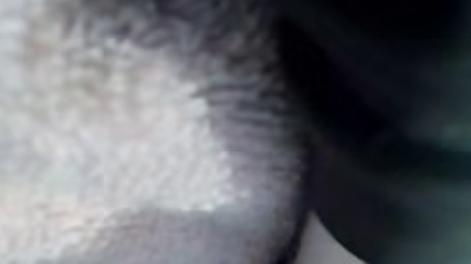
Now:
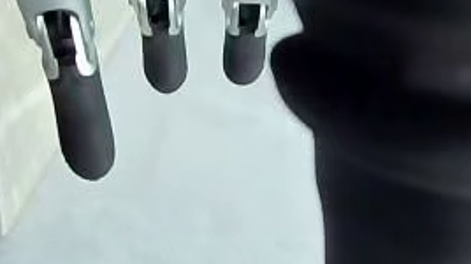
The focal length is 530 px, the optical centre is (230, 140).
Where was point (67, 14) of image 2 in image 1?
moved
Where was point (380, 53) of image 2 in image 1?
on the gripper
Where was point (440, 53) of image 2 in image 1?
on the gripper
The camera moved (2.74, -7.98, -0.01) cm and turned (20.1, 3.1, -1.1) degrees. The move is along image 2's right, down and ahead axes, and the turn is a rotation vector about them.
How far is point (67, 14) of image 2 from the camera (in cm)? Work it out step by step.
In image 1: it moved, so can't triangulate
Estimated depth ~ 10.9 cm
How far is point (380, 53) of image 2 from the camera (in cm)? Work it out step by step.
In image 1: it moves with the camera, so can't triangulate
Estimated depth ~ 5.7 cm
